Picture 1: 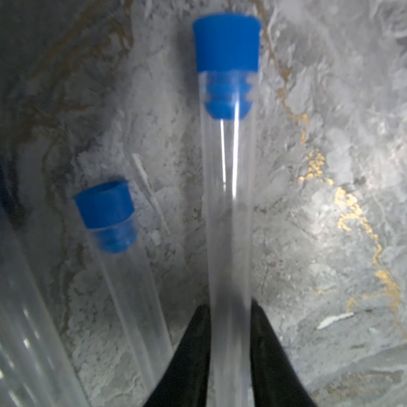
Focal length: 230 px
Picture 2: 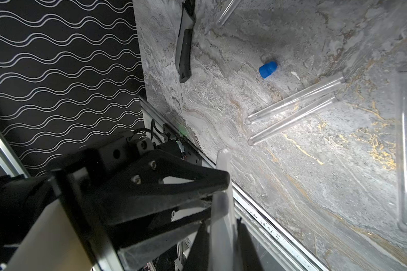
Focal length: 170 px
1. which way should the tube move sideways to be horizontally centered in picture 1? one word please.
right
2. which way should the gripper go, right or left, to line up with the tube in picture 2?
right
